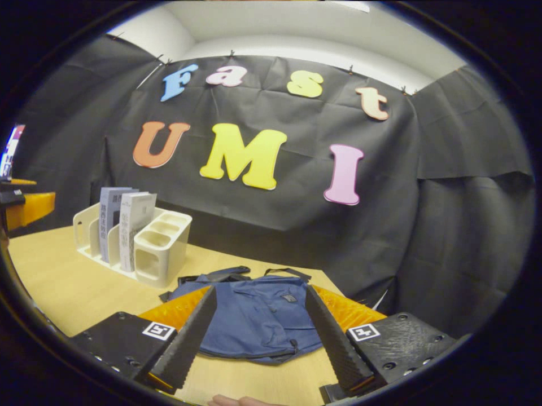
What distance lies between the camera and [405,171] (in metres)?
0.725

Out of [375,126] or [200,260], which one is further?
[375,126]

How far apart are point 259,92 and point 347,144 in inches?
21.79

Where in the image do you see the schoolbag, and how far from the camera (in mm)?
(257, 318), 292 mm

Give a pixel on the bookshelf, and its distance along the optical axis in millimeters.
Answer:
[158, 248], 359 millimeters

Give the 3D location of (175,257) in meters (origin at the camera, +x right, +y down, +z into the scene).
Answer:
(-0.262, 0.165, 0.439)

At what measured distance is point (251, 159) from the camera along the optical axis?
31.54 inches

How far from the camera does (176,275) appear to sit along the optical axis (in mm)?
476

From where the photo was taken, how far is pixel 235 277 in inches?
18.60

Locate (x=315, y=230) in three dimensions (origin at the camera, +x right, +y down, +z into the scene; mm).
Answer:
(192, 129, 773)

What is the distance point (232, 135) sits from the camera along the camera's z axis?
817mm

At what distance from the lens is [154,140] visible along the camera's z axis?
2.732 feet

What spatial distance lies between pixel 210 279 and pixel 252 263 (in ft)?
1.107

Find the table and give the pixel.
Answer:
(65,282)

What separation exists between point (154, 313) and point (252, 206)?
71.0 cm

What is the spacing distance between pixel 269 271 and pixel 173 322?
2.219 feet

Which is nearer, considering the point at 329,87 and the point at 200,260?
the point at 200,260

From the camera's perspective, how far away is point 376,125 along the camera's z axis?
2.529ft

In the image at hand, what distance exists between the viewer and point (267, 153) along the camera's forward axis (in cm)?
79.6

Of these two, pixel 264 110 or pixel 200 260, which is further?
pixel 264 110
